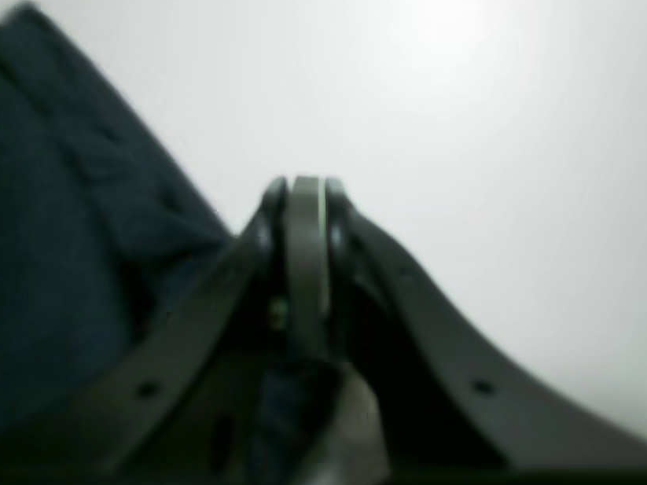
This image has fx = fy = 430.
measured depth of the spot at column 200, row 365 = 6.2 cm.
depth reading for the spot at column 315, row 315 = 9.7 cm.
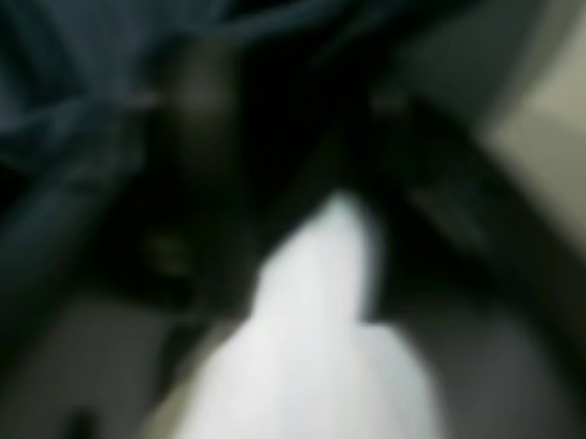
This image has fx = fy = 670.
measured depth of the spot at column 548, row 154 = 10.9 cm.
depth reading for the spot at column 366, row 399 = 12.3 cm.
